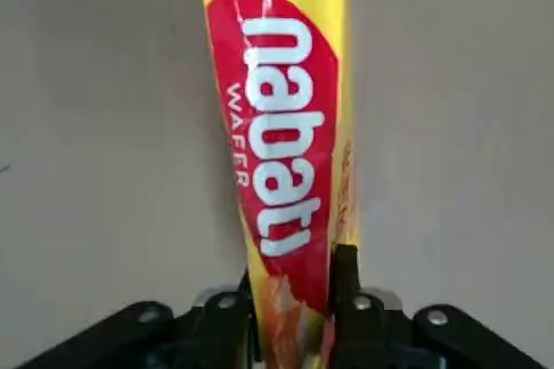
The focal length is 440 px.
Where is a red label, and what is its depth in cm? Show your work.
Position in the image: (275, 60)
Edge pixels: (233, 156), (334, 139)
Size in pixels = √((334 - 233)² + (156 - 139)²) = 102 px
True size ≈ 2.1 cm
Distance = focal length · true size / size in pixels = 440 · 2.1 / 102 = 9.1 cm
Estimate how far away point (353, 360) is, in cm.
8.0
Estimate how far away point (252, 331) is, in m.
0.114
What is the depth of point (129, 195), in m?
0.221
